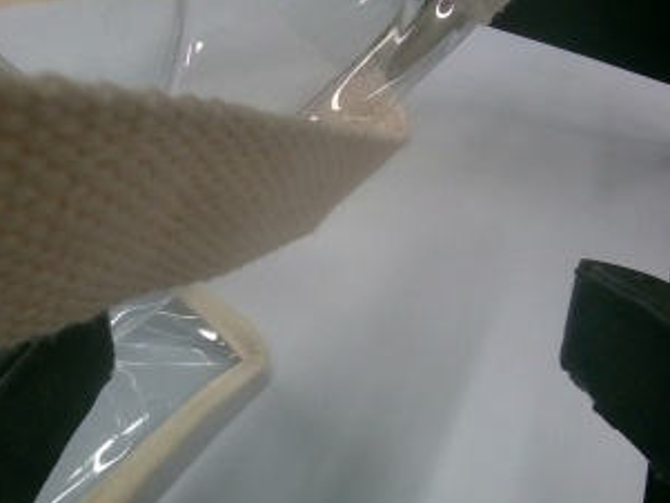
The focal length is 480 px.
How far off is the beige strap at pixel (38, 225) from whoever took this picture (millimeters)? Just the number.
34
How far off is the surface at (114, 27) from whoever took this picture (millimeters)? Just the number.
376
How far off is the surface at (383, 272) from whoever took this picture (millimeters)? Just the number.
221
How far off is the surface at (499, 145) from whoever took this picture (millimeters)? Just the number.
343
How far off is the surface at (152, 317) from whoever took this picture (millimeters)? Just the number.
167
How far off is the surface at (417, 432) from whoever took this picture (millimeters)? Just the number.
166
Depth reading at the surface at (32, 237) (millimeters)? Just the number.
34
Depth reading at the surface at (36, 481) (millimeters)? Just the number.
62
